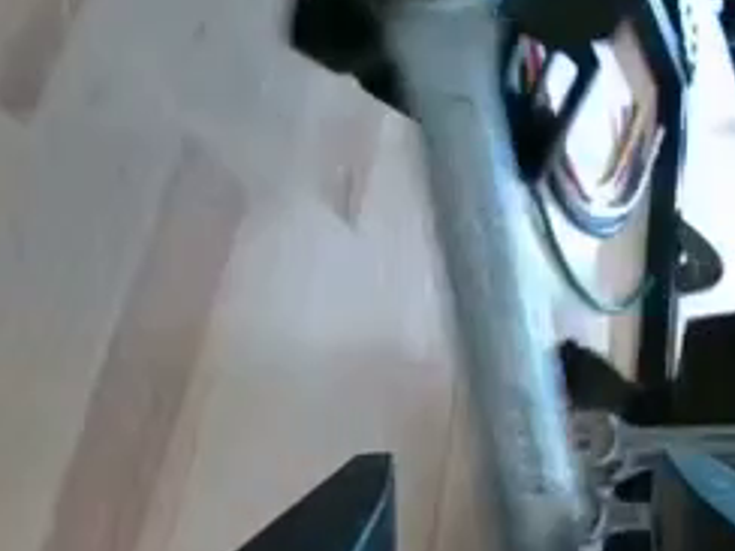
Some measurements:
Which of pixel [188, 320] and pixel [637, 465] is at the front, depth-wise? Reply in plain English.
Should be pixel [188, 320].
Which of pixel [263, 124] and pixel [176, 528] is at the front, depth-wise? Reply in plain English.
Should be pixel [176, 528].
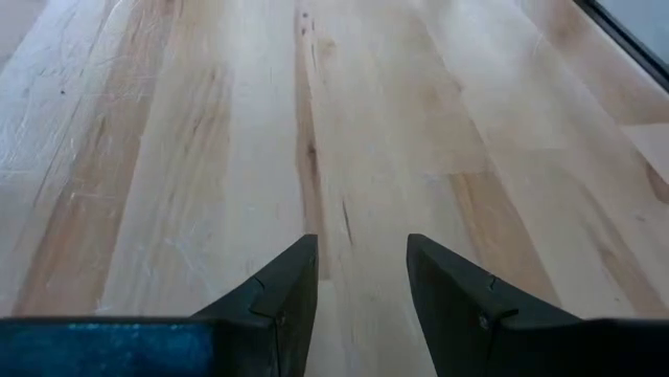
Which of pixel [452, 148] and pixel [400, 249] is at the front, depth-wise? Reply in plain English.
Should be pixel [400, 249].
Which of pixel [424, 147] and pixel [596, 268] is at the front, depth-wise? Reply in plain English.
Should be pixel [596, 268].
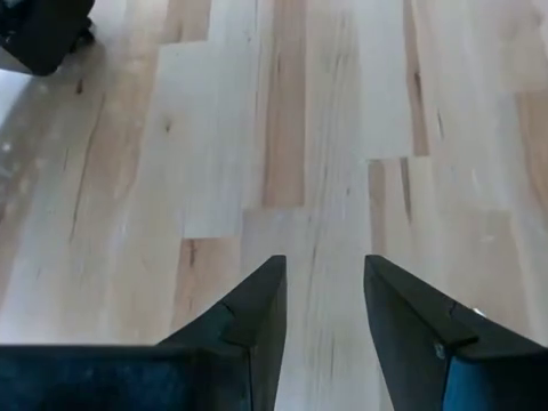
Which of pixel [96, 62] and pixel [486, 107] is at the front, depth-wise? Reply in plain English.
Should be pixel [486, 107].
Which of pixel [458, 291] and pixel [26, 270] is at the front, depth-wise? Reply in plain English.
Should be pixel [458, 291].
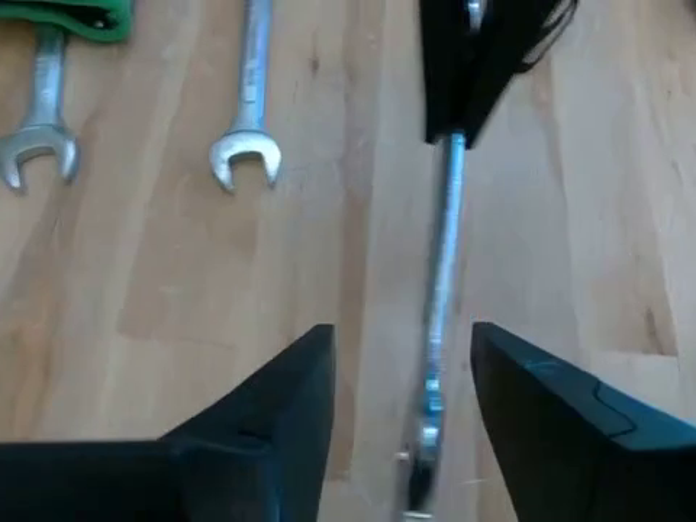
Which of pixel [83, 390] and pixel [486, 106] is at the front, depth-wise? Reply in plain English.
Should be pixel [486, 106].
